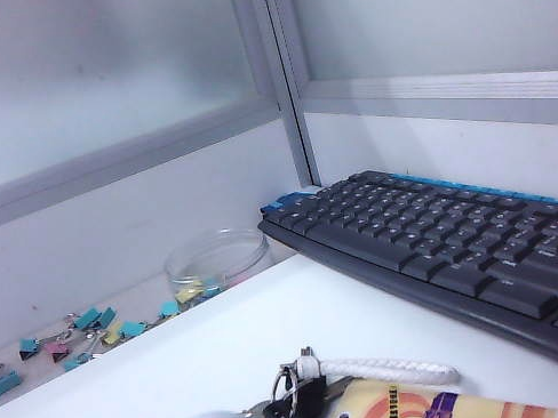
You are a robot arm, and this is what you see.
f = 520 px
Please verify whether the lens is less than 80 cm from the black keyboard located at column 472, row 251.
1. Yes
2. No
1
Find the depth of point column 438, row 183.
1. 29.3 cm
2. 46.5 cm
2
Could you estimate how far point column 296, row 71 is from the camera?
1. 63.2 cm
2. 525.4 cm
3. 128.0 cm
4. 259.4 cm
1
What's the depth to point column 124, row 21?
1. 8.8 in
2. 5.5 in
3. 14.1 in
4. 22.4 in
4
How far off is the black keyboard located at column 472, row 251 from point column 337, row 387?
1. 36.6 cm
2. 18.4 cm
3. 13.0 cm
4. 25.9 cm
3
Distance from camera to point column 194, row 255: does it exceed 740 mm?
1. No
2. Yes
1
